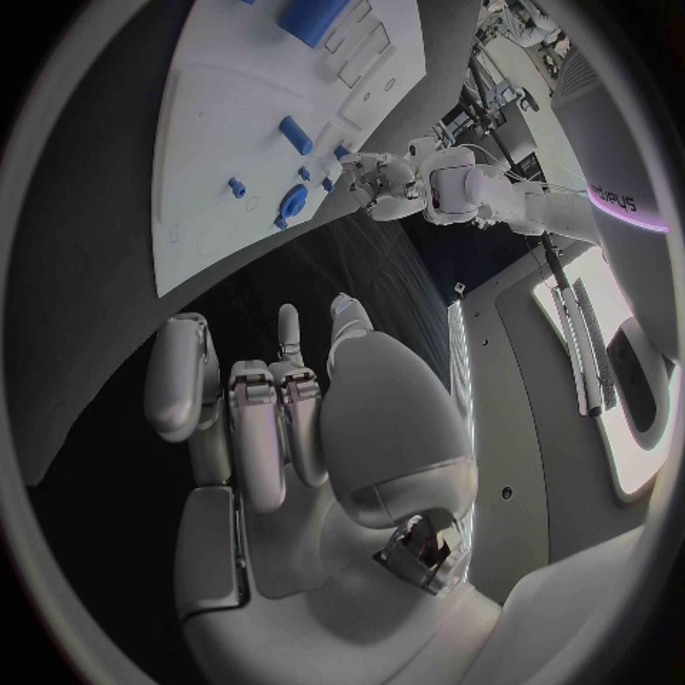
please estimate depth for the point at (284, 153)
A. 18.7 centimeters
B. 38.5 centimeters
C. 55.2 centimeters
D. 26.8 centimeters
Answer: A.
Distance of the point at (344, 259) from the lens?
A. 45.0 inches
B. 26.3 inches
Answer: A.
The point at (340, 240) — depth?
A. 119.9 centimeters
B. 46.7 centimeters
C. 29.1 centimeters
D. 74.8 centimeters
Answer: A.
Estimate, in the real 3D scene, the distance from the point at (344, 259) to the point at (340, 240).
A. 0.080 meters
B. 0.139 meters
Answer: B.
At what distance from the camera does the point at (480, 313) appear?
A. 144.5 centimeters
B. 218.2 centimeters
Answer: B.
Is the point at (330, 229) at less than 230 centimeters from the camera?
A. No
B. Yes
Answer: B.
